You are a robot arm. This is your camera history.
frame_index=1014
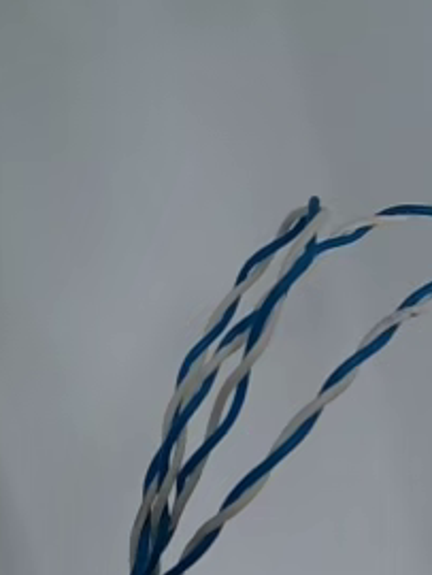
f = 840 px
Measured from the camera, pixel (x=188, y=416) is 155 mm away.
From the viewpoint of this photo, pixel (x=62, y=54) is 137 mm away.
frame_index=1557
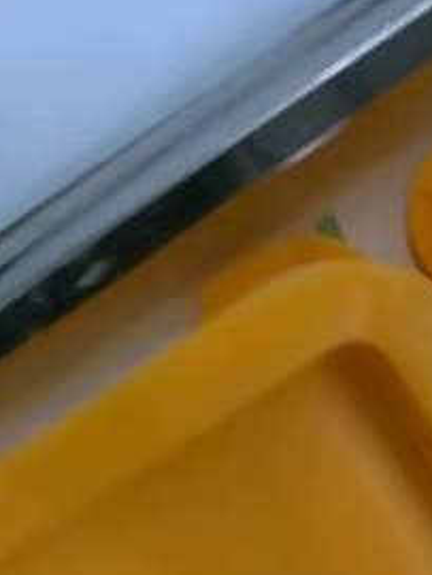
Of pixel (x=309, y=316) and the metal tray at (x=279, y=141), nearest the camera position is pixel (x=309, y=316).
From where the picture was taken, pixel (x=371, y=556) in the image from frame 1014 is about 168 mm away.
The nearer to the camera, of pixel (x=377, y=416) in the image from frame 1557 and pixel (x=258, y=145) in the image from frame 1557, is pixel (x=258, y=145) in the image from frame 1557.
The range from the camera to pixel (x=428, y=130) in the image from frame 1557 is 207 mm.
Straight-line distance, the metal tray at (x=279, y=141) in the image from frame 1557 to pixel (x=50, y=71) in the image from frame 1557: 61 mm.
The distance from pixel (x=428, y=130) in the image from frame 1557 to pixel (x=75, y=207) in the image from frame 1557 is 87 mm.
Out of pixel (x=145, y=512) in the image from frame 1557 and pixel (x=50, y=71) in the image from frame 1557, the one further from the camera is pixel (x=145, y=512) in the image from frame 1557.
